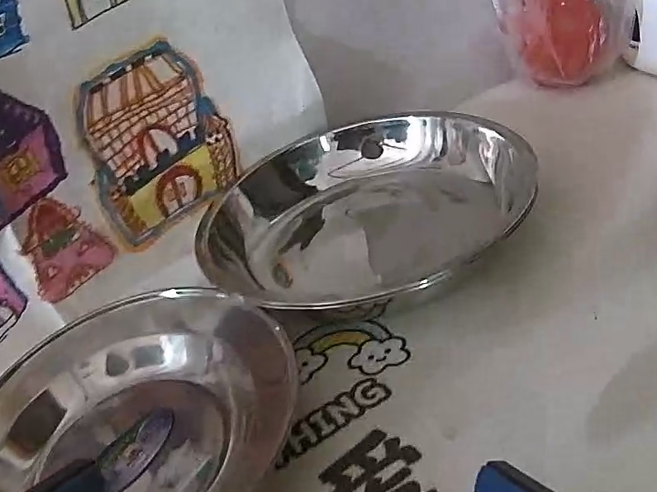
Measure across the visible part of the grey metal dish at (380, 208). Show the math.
Actual span: about 15.9 cm
Edges: (197, 253), (536, 176)
Span in pixels = sqrt((536 - 197)^2 + (253 - 176)^2) = 348 px
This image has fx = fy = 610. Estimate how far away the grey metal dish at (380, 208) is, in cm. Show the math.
Distance = focal length * actual span / span in pixels = 610 * 15.9 / 348 = 27.9 cm
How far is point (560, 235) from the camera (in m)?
0.260
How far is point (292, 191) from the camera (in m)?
0.328
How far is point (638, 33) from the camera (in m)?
0.332
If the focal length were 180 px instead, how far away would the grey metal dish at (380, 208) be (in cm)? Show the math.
Distance = focal length * actual span / span in pixels = 180 * 15.9 / 348 = 8.2 cm
